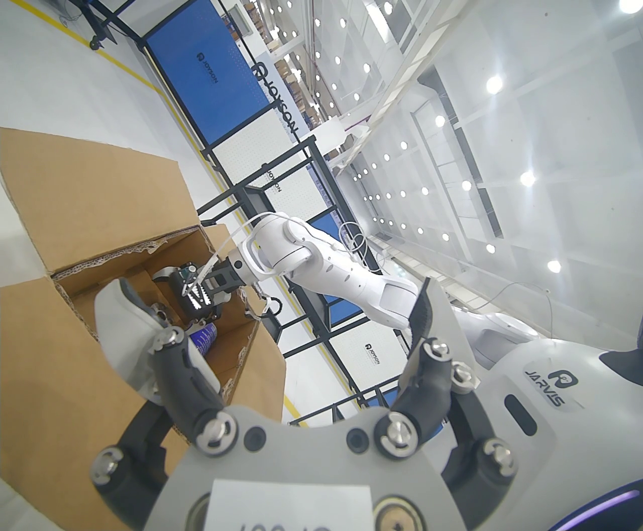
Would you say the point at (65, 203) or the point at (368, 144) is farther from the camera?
point at (368, 144)
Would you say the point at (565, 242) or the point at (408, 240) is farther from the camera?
point at (408, 240)
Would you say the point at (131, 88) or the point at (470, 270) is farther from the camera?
point at (470, 270)
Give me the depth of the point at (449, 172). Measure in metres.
5.19
